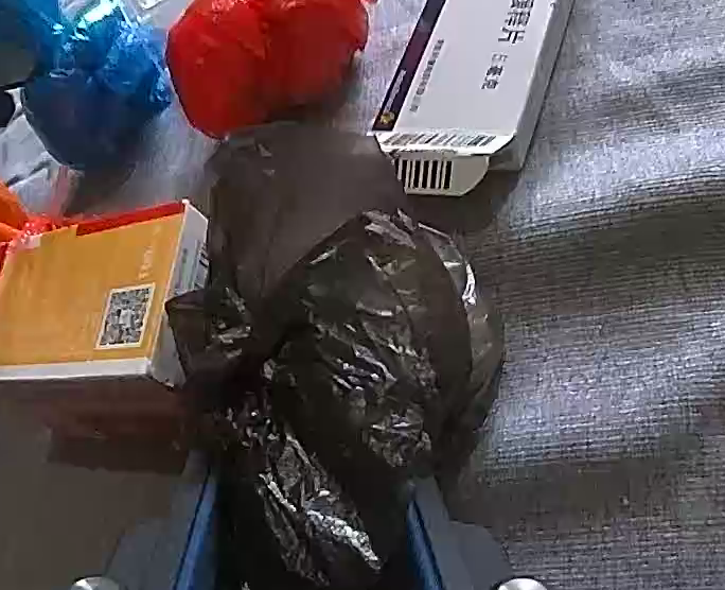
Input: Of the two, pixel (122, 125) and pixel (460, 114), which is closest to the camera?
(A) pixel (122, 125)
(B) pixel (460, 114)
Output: B
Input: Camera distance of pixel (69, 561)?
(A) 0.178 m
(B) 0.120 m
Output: A
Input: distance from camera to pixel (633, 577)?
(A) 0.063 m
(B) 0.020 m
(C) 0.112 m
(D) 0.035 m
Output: C
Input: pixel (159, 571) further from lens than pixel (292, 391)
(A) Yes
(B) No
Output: B
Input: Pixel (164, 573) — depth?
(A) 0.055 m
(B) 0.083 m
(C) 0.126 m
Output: B
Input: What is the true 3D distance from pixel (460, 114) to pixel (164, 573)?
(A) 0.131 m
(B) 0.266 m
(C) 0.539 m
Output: A
